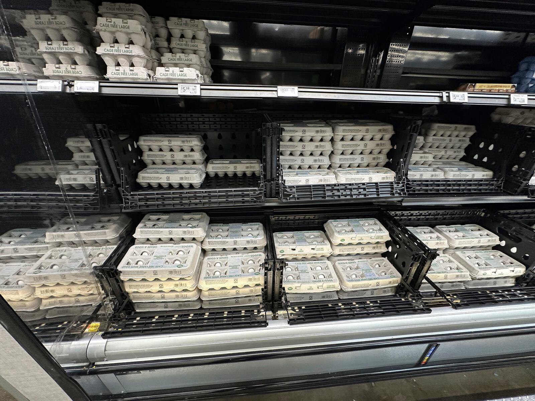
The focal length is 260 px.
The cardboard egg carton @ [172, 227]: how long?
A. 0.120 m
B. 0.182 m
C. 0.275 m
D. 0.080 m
C.
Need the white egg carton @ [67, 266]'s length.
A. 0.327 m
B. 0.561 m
A.
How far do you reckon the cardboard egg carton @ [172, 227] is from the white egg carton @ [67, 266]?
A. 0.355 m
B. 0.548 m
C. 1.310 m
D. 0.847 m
A.
